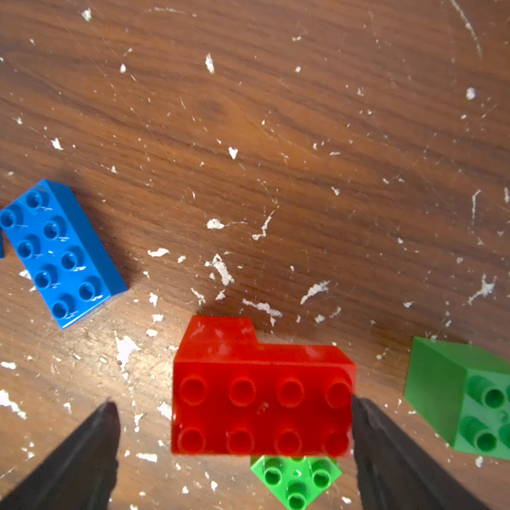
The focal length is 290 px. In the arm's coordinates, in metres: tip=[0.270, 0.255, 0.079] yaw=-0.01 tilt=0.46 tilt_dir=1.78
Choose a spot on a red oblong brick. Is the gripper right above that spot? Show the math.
Red oblong brick: pixel (262, 410)
Going straight down, the gripper lands at: (227, 420)
Error right in the image ≈ 0.011 m
Error up in the image ≈ 0.003 m
Image right, in the arm's axes = (cos(yaw), sin(yaw)) = (cos(-0.01), sin(-0.01)) = (1.000, -0.010)
Image up, in the arm's axes = (-sin(yaw), cos(yaw)) = (0.010, 1.000)
Move = error right × image right + error up × image up = 0.011 × (1.000, -0.010) + 0.003 × (0.010, 1.000) = (0.011, 0.003) m
New position = tip + move = (0.270, 0.255) + (0.011, 0.003) = (0.281, 0.258) m
Length of the move = √(0.011² + 0.003²) = 0.011 m
Lined up (within 0.02 m)? 0.011 < 0.02, so yes
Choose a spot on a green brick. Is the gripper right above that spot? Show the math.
Green brick: pixel (295, 479)
Going straight down, the gripper lands at: (227, 420)
Error right in the image ≈ 0.027 m
Error up in the image ≈ -0.049 m
Image right, in the arm's axes = (cos(yaw), sin(yaw)) = (cos(-0.01), sin(-0.01)) = (1.000, -0.010)
Image up, in the arm's axes = (-sin(yaw), cos(yaw)) = (0.010, 1.000)
Move = error right × image right + error up × image up = 0.027 × (1.000, -0.010) + (-0.049) × (0.010, 1.000) = (0.027, -0.049) m
New position = tip + move = (0.270, 0.255) + (0.027, -0.049) = (0.297, 0.206) m
Length of the move = √(0.027² + (-0.049)²) = 0.056 m
Lined up (within 0.02 m)? 0.056 ≥ 0.02, so no
